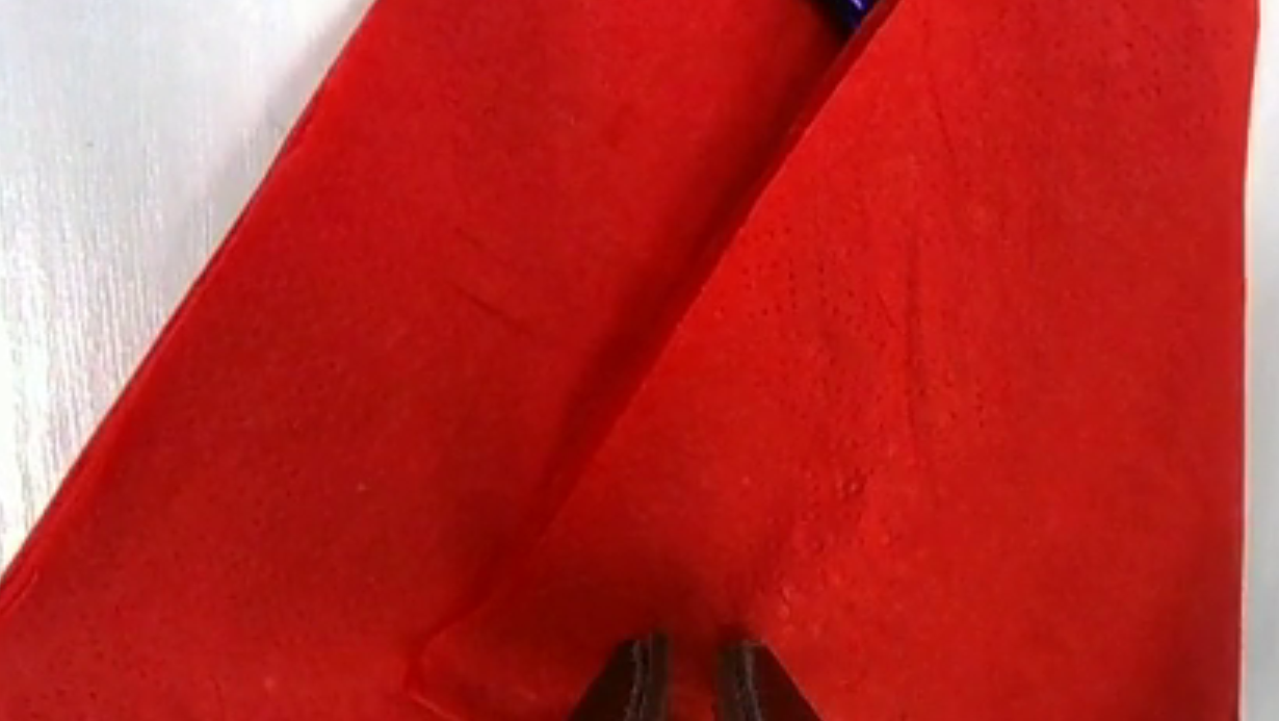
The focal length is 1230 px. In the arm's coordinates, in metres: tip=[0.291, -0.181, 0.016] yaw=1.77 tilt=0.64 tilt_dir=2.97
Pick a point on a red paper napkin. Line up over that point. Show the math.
Red paper napkin: at (625, 310)
Going straight down, the gripper lands at: (685, 682)
Offset right in the image ≈ -0.006 m
Offset up in the image ≈ 0.045 m
Image right, in the arm's axes = (cos(yaw), sin(yaw)) = (cos(1.77), sin(1.77)) = (-0.198, 0.980)
Image up, in the arm's axes = (-sin(yaw), cos(yaw)) = (-0.980, -0.198)
Move = offset right × image right + offset up × image up = -0.006 × (-0.198, 0.980) + 0.045 × (-0.980, -0.198) = (-0.043, -0.015) m
Goal = tip + move = (0.291, -0.181) + (-0.043, -0.015) = (0.248, -0.196) m
Distance to move = √((-0.043)² + (-0.015)²) = 0.046 m
Lined up already (within 0.02 m)? 0.046 ≥ 0.02, so no
